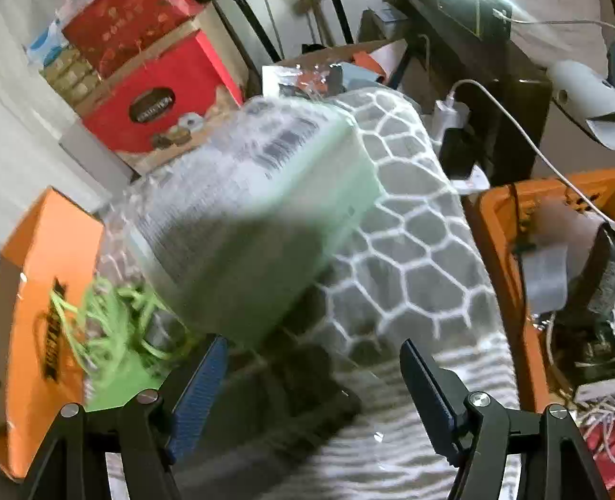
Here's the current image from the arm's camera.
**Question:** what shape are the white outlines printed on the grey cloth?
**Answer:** irregular polygons, like a honeycomb

**Question:** Need the closer of the pale green pack at pixel (250, 212) and the surface at (512, 161) to the camera.
**Answer:** pale green pack at pixel (250, 212)

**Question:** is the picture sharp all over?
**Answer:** no, it's a bit soft and grainy, and the pale green pack looks blurry.

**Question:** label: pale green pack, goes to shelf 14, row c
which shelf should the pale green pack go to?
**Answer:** shelf 14

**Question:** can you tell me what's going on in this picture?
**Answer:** a gripper's two dark fingers are over a cluttered surface with a patterned cloth, a pale green pack, tangled green strands and boxes around it, plus an orange basket of odds and ends on the right.

